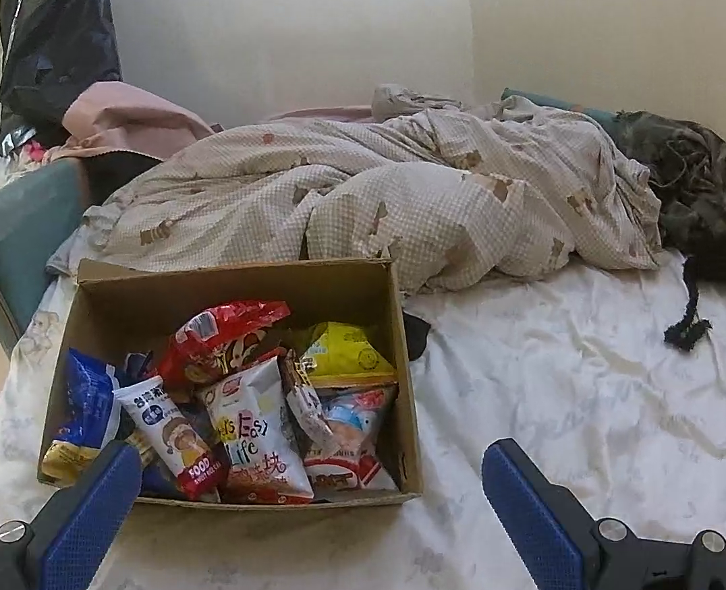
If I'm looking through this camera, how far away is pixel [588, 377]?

15.7 in

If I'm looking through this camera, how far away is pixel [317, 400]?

11.3 in

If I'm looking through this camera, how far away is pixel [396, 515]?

11.6 in

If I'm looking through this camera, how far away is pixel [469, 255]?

20.4 in

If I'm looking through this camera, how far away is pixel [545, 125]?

25.8 in

